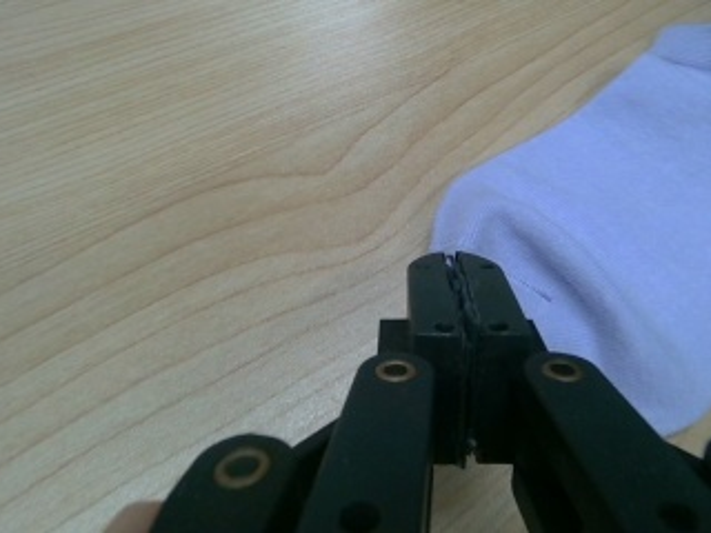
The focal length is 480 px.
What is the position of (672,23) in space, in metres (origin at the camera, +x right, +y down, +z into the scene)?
(0.120, -0.093, 0.172)

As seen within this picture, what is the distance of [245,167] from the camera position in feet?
0.461

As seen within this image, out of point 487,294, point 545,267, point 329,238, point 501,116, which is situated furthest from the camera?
point 501,116

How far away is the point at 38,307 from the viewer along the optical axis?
0.399 feet

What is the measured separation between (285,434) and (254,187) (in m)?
0.067

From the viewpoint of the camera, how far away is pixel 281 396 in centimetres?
11.1

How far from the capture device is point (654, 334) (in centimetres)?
9.5

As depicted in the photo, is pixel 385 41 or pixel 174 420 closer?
pixel 174 420

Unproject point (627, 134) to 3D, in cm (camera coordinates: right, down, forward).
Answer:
(8.2, -4.0, 13.8)

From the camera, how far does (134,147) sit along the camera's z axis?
0.144 metres

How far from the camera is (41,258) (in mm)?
128

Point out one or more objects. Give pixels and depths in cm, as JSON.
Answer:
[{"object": "sock", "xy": [687, 223], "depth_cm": 11.7}]

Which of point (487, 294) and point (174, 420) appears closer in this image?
point (487, 294)

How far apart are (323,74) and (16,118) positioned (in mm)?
91

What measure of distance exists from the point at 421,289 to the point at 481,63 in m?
0.108

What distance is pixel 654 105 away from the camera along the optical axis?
144 millimetres

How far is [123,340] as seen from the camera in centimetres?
11.7

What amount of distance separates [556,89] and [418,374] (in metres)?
0.128
